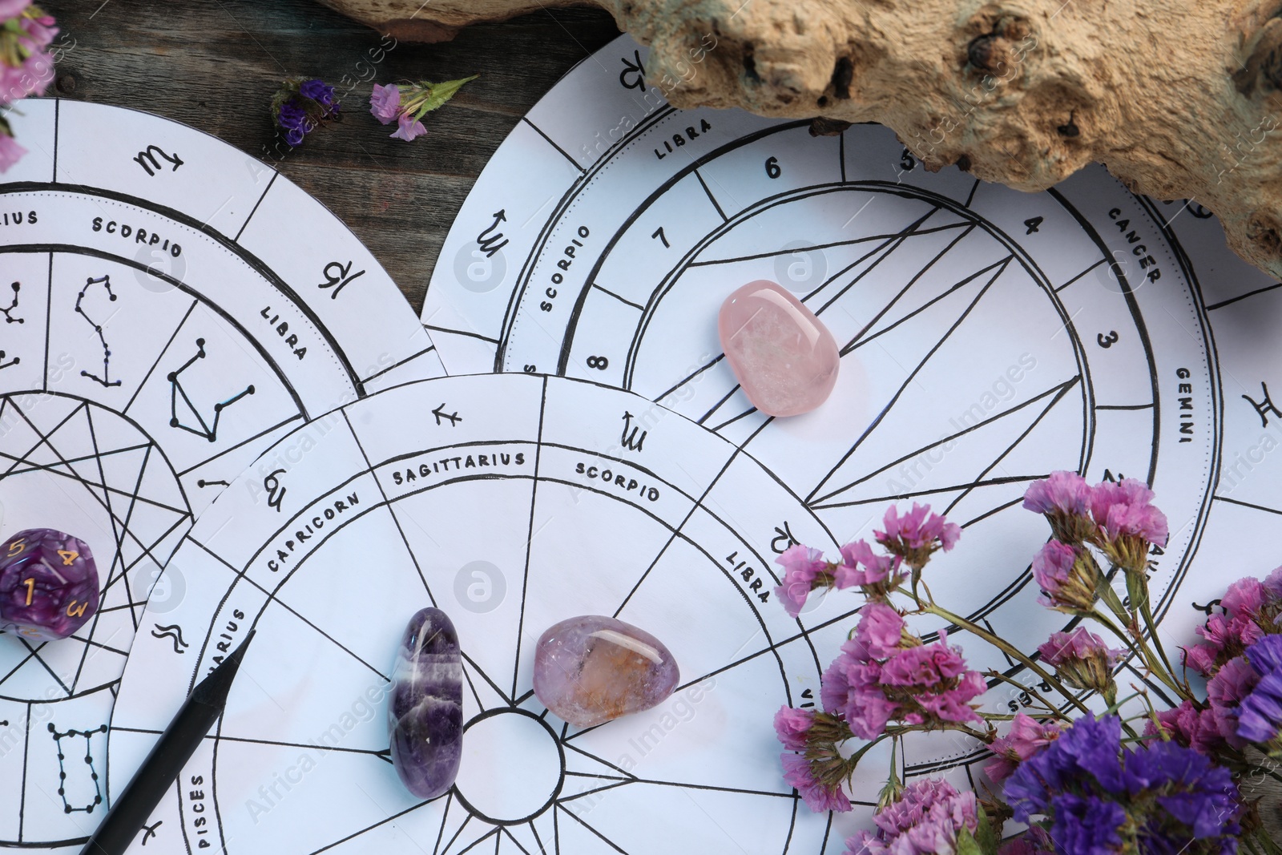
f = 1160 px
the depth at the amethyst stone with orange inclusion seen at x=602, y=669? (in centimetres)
Close to 21.1cm.
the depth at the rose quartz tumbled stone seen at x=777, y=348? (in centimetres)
Close to 21.6cm.
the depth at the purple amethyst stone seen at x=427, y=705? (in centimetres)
Close to 20.9cm.
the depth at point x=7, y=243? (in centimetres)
Close to 21.8cm.
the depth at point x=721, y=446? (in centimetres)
Close to 21.9cm.
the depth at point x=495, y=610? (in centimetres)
Close to 21.8cm.
